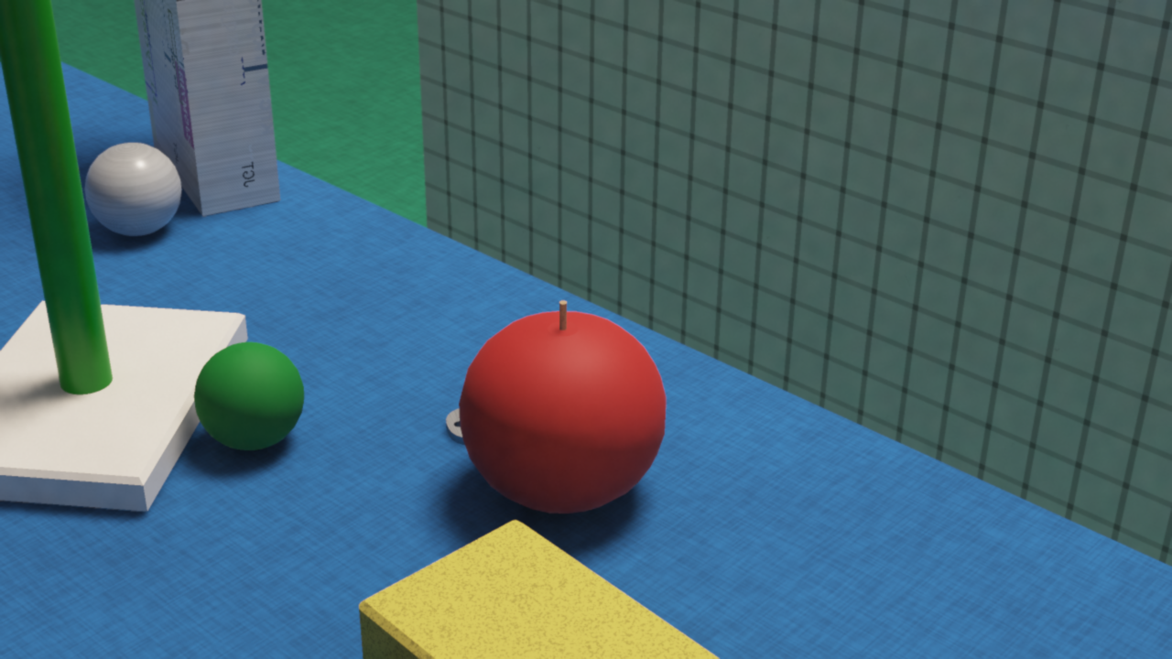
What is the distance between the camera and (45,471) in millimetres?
557

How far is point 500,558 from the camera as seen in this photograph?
48.6cm

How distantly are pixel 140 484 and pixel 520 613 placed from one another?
0.164m

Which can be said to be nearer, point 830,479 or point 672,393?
point 830,479

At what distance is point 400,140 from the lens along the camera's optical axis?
2515mm

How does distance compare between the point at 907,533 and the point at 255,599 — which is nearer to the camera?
the point at 255,599

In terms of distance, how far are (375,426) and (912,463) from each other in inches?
7.93

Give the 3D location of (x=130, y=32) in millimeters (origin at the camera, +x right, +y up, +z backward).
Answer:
(-833, 543, -2930)

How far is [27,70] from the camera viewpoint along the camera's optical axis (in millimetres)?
535

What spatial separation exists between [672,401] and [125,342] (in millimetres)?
216

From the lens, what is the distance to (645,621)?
1.515 ft

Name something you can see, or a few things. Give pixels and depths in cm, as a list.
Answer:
- ball (133, 189): 71.8 cm

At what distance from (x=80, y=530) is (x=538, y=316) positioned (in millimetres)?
174

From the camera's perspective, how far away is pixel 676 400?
0.627 meters

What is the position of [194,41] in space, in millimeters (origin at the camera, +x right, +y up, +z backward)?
(-176, 130, -721)

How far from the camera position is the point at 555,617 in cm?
46.3

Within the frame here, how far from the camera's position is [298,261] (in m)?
0.725

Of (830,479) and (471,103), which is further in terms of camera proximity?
(471,103)
